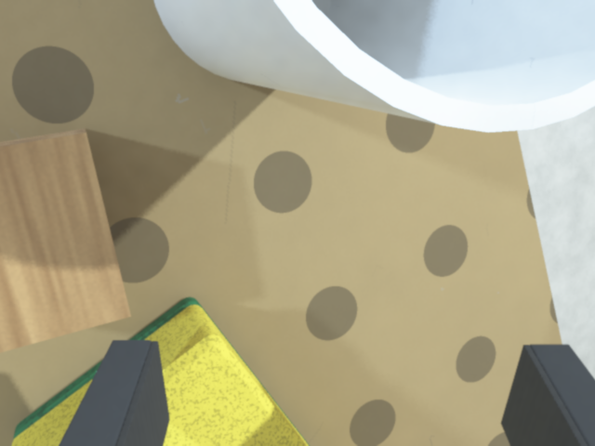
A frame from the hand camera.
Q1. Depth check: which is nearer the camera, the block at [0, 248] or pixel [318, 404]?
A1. The block at [0, 248].

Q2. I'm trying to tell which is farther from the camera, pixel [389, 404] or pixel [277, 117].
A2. Pixel [389, 404].

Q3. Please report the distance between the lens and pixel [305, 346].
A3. 17.2 cm.

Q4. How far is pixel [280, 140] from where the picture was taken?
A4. 15.5 cm.

